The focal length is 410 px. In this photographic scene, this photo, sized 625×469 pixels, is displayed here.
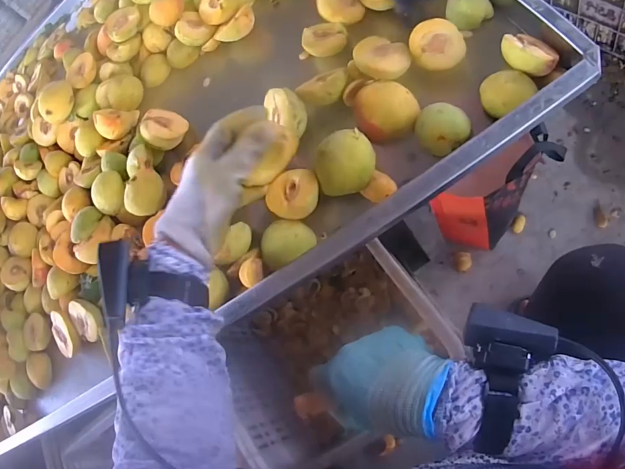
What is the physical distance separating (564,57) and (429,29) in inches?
6.09

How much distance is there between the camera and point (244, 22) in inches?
20.88

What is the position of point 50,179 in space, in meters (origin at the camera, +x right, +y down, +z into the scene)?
(-0.464, -0.083, 0.620)

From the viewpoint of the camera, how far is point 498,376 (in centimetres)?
25.6

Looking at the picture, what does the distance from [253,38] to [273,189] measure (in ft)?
1.01

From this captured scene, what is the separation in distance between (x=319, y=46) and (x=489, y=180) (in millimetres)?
419

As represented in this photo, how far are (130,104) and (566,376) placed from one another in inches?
26.81

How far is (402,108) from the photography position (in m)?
0.41

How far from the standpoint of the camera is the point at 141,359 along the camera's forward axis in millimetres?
296

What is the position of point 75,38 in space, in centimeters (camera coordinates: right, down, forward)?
(-62.3, -47.7, 84.9)

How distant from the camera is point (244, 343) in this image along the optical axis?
2.684 ft

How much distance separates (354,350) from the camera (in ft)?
1.08

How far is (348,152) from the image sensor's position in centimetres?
39.9

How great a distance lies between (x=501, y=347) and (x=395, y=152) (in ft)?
0.77

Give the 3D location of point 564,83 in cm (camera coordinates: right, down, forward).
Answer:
(23.2, -13.6, 31.2)

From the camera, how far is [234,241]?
1.396ft

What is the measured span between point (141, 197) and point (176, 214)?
0.18 metres

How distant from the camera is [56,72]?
85.8 centimetres
